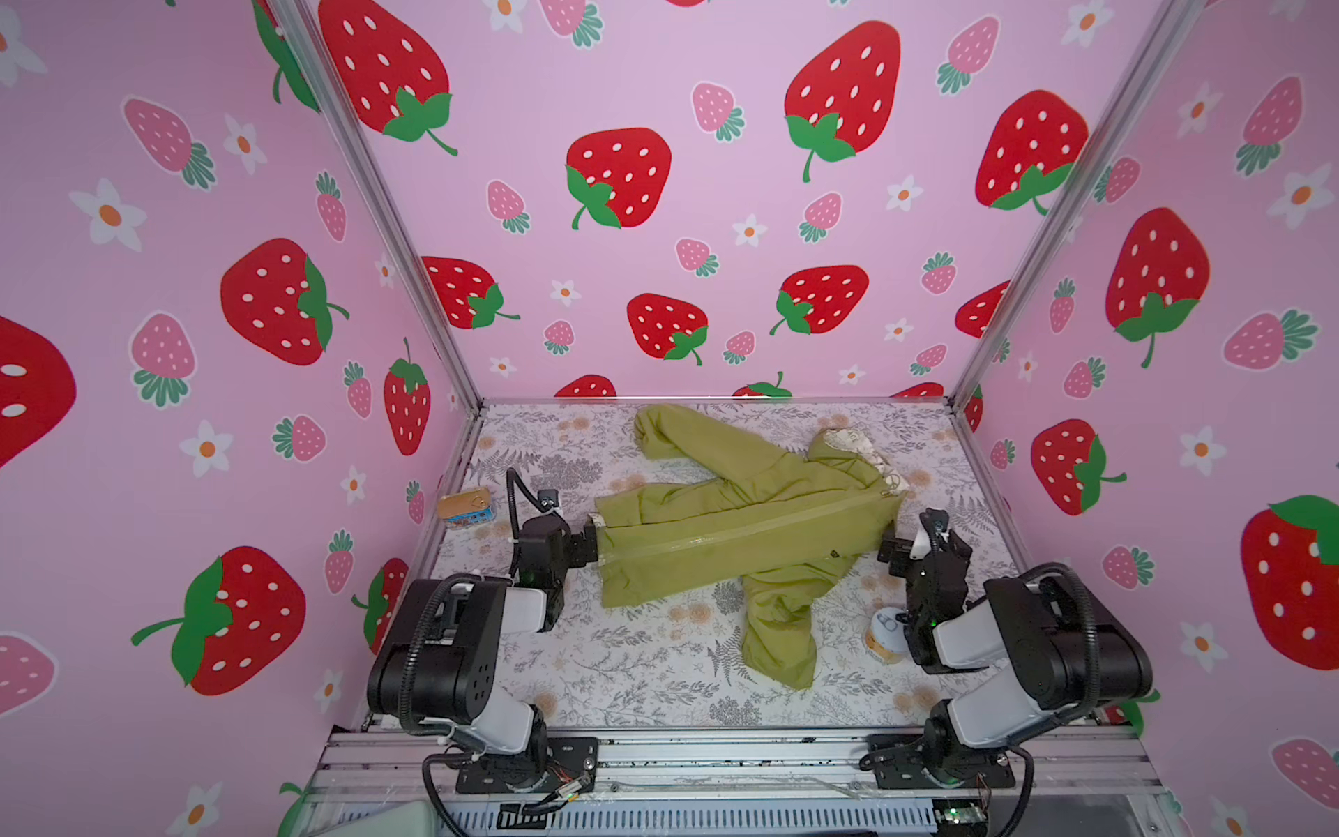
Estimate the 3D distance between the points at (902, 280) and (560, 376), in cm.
78.4
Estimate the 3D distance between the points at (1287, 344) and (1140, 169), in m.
0.368
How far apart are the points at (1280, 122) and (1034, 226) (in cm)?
36.5
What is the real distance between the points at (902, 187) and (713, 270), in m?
0.364
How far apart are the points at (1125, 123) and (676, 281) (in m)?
0.763
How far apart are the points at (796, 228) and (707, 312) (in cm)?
24.6
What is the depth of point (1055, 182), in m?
0.891
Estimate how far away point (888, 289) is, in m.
1.062
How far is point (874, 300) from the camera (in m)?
1.078
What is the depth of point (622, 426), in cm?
119.6
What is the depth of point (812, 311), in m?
1.095
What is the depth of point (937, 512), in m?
0.796
